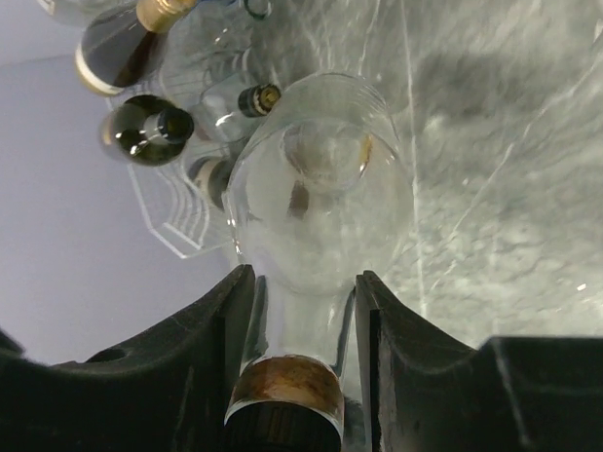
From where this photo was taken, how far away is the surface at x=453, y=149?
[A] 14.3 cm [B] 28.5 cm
B
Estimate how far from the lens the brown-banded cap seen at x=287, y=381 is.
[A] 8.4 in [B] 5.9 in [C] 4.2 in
C
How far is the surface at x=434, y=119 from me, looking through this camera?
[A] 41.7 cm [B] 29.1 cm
B
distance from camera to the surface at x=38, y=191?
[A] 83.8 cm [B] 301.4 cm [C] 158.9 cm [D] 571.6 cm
A
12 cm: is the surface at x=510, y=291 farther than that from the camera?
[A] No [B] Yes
B
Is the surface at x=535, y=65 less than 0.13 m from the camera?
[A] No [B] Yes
A
